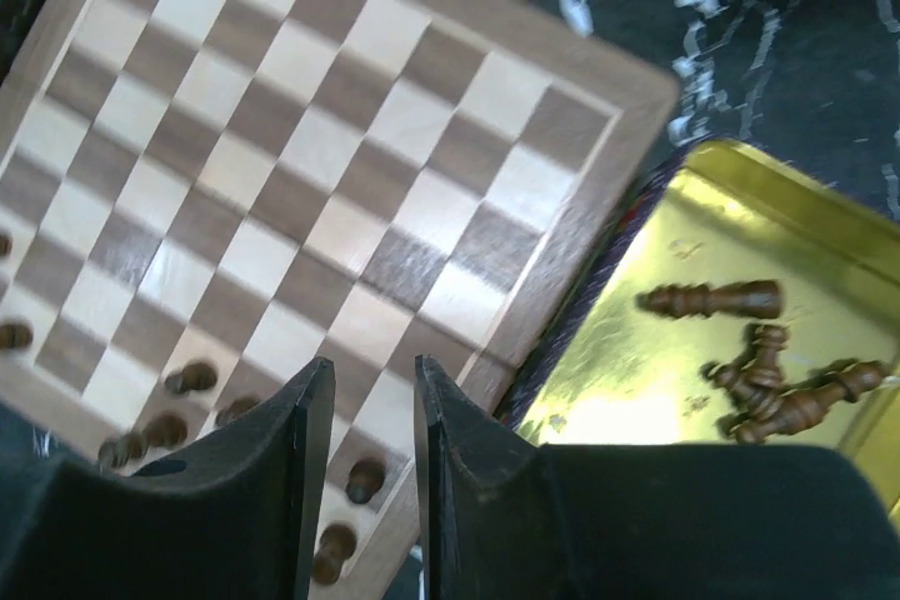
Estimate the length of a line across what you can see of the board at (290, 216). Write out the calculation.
True size ≈ 28.7 cm
Edge pixels: (21, 53), (526, 358)
Size in pixels = √((526 − 21)² + (358 − 53)²) = 590 px
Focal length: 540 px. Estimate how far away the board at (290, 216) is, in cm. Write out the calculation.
Depth = focal length × true size ÷ size in pixels = 540 × 28.7 ÷ 590 = 26.3 cm
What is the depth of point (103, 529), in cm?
4.2
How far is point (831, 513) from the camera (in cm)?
3.1
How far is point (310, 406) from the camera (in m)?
0.116
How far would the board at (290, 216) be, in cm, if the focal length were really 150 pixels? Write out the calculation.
Depth = focal length × true size ÷ size in pixels = 150 × 28.7 ÷ 590 = 7.3 cm
